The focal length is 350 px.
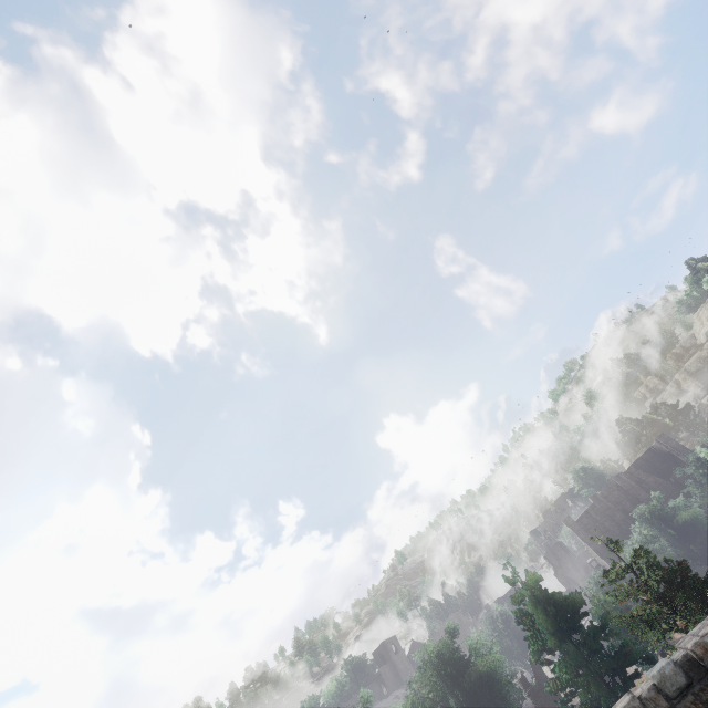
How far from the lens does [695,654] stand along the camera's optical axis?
25.3 ft

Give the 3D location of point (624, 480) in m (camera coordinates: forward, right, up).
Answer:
(48.97, 37.42, -17.52)

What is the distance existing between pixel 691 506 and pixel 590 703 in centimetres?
2994

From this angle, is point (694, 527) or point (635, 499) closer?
point (694, 527)

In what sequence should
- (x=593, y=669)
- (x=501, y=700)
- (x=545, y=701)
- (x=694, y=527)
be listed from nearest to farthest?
(x=593, y=669), (x=501, y=700), (x=545, y=701), (x=694, y=527)

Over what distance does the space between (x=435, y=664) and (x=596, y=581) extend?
20.2m

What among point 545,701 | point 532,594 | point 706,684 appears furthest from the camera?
point 545,701

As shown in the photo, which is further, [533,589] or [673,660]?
[533,589]

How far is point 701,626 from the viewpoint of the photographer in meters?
8.36

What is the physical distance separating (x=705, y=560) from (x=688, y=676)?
4312 centimetres

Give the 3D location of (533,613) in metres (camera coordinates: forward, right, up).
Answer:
(21.83, 11.08, -16.00)

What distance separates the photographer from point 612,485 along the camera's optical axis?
163 ft

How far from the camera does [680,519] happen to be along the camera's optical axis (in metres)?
38.4

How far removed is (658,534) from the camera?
3716 cm

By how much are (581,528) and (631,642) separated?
35558 mm

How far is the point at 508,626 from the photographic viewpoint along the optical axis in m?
56.3

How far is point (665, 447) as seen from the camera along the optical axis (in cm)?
5272

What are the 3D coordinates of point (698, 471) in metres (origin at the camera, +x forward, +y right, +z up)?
(40.53, 39.45, -13.49)

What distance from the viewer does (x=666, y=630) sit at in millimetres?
14078

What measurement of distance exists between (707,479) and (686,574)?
37809mm

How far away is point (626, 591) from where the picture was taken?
1384 cm

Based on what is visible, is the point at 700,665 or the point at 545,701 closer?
the point at 700,665

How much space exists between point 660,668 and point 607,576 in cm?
938
